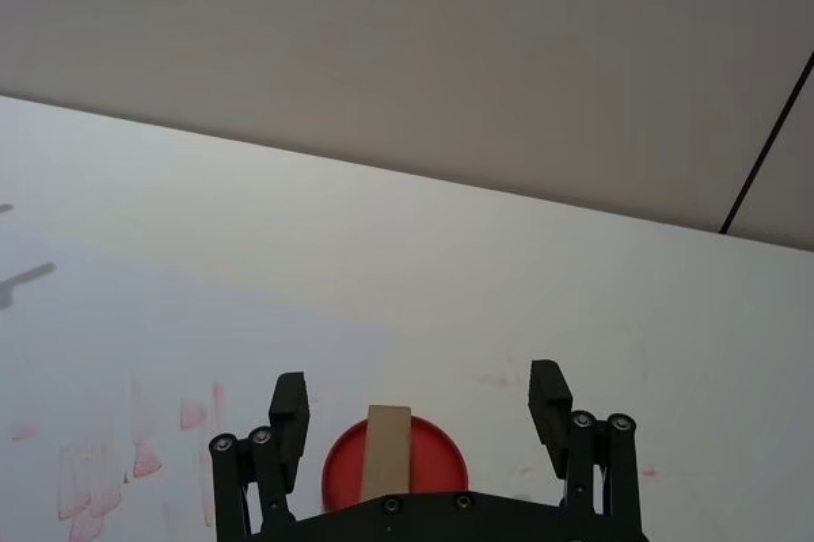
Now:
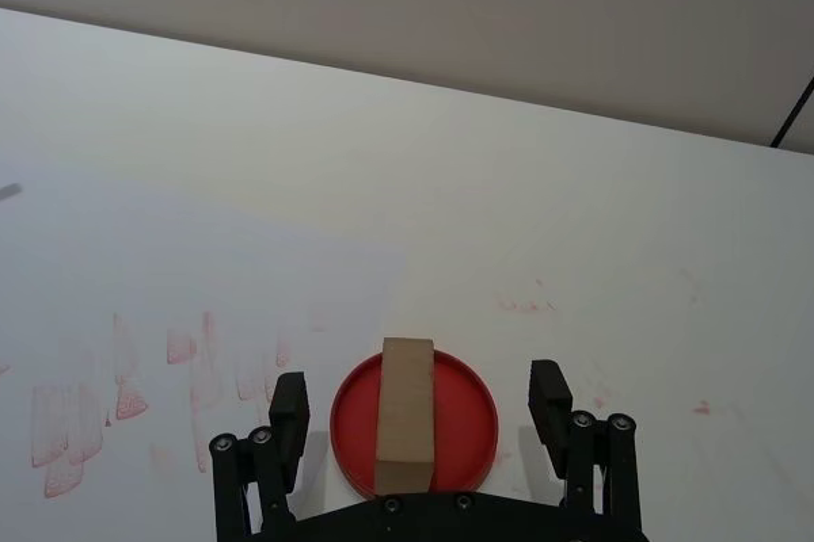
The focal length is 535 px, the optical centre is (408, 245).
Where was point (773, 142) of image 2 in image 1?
[722, 229]
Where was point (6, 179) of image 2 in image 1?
[39, 258]
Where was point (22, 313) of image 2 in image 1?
[51, 381]
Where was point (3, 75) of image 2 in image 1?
[39, 163]
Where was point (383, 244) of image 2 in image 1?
[372, 321]
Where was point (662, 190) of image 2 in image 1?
[621, 273]
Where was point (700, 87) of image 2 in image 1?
[654, 181]
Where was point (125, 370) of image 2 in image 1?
[142, 433]
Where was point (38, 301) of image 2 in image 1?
[66, 370]
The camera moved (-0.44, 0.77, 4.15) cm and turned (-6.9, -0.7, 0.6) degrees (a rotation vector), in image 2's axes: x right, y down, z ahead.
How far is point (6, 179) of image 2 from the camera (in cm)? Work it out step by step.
Same point in image 1: (39, 258)
Lens distortion: small
Without the rotation = (39, 258) rotated by (6.9, 0.7, -0.6) degrees = (47, 197)
Disparity in x = 47 - 6 = 41 px
Pixels from centre = 47 - 408 = -361 px
Depth = (focal length * move right - pixels from centre * move ahead) / disparity = (535 * (-0.44) - (-361) * 4.15) / 41 = (-235.4 - (-1498.15)) / 41 = 1262.75 / 41 = 30.8 cm
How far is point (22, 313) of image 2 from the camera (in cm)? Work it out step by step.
Same point in image 1: (51, 381)
Lens distortion: small
Without the rotation = (51, 381) rotated by (6.9, 0.7, -0.6) degrees = (69, 317)
Disparity in x = 69 - 22 = 47 px
Pixels from centre = 69 - 408 = -339 px
Depth = (focal length * move right - pixels from centre * move ahead) / disparity = (535 * (-0.44) - (-339) * 4.15) / 47 = (-235.4 - (-1406.85)) / 47 = 1171.45 / 47 = 24.9 cm
